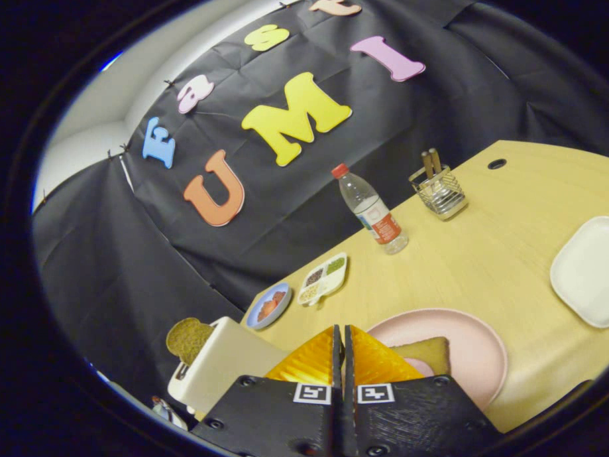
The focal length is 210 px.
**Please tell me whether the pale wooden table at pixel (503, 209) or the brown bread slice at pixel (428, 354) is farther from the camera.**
Looks like the pale wooden table.

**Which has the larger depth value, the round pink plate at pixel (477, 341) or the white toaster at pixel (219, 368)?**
That's the white toaster.

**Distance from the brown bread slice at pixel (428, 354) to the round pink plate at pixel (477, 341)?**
Just about 0.055 m.

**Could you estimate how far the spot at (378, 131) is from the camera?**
0.655 m.

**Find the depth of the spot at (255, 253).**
Depth: 0.926 m.

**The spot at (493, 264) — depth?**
Depth: 0.201 m.

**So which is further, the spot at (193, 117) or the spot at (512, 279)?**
The spot at (193, 117) lies farther out.

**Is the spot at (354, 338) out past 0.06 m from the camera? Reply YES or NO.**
YES.

